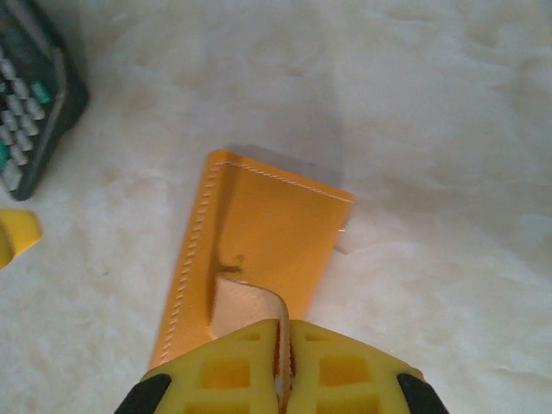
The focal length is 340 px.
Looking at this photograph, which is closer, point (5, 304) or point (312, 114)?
point (312, 114)

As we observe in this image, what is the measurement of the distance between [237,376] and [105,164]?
8.24 inches

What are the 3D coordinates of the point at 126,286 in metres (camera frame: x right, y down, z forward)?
(-0.102, 0.052, 0.229)

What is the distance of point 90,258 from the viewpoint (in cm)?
24.3

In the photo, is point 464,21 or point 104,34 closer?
point 464,21

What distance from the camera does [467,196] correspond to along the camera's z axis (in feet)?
0.48

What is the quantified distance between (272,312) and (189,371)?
0.05 m

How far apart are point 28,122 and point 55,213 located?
6.8 cm

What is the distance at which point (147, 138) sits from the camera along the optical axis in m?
0.22

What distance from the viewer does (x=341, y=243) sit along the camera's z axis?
169 millimetres

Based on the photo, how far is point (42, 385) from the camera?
26.7cm

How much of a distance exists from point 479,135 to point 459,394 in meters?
0.11

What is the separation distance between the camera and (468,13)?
0.14 m

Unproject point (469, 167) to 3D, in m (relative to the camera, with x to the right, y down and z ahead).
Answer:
(0.084, -0.019, 0.146)

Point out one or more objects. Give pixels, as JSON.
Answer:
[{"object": "orange cover", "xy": [266, 224]}]

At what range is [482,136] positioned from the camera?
0.472 ft

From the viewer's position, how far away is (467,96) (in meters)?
0.15

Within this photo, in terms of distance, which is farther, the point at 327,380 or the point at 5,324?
the point at 5,324
